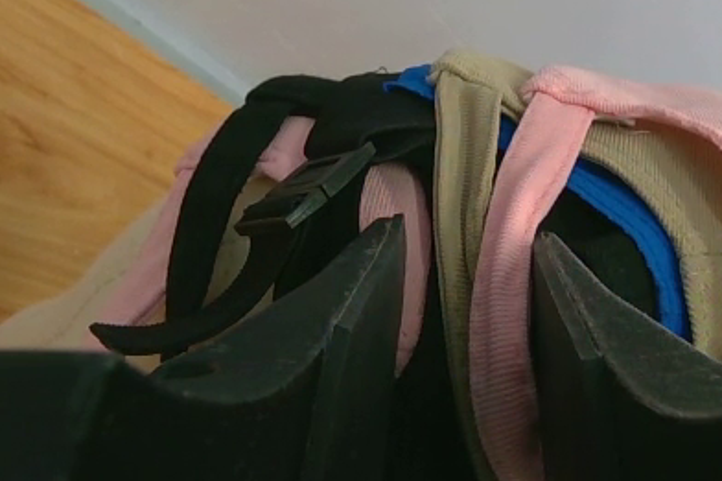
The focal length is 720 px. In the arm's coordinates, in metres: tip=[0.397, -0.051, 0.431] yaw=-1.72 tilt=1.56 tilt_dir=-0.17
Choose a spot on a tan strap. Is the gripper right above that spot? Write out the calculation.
Tan strap: at (455, 161)
Spot straight below the gripper: (460, 237)
Error right in the image ~ -0.005 m
Error up in the image ~ 0.015 m
Image right, in the arm's axes = (cos(yaw), sin(yaw)) = (cos(-1.72), sin(-1.72)) = (-0.149, -0.989)
Image up, in the arm's axes = (-sin(yaw), cos(yaw)) = (0.989, -0.149)
Move = error right * image right + error up * image up = -0.005 * (-0.149, -0.989) + 0.015 * (0.989, -0.149) = (0.016, 0.003) m
Target = tip + move = (0.397, -0.051) + (0.016, 0.003) = (0.413, -0.048) m
Length of the move = sqrt(0.016**2 + 0.003**2) = 0.016 m
Lined up (within 0.02 m)? 0.016 < 0.02, so yes
